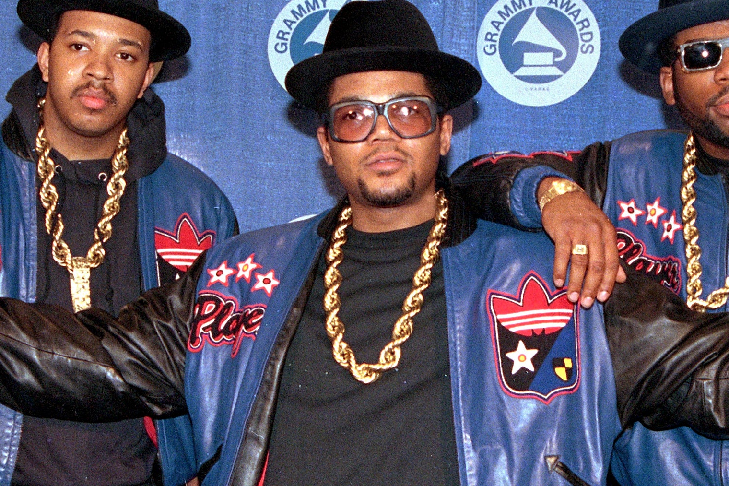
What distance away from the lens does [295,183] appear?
4143mm

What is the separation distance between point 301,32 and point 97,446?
1.66 meters

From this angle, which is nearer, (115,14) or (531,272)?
(531,272)

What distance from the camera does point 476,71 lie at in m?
2.88

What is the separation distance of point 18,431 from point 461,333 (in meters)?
1.25

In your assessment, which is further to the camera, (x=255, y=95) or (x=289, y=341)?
(x=255, y=95)

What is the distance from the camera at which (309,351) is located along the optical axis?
2740 mm

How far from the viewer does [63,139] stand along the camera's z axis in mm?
3465

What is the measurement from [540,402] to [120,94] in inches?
60.5

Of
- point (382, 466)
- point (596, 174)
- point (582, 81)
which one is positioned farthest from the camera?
point (582, 81)

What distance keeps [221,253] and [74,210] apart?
2.02 feet

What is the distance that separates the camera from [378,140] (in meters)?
2.80

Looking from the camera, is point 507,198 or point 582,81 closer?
point 507,198

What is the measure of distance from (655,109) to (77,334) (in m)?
2.13

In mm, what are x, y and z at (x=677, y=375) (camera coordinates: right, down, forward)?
(690, 292, 2594)

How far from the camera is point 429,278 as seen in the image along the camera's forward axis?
2.74 m

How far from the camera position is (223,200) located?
12.0 feet

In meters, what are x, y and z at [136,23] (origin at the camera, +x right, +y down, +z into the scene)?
(-0.64, -0.61, 3.47)

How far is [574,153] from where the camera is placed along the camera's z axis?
3.40m

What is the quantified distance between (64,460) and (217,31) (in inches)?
66.0

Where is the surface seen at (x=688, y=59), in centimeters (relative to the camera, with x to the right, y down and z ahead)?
(84, -48, 312)

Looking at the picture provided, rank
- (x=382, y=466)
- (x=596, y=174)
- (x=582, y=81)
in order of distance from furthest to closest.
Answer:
(x=582, y=81), (x=596, y=174), (x=382, y=466)

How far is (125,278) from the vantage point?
3.37m
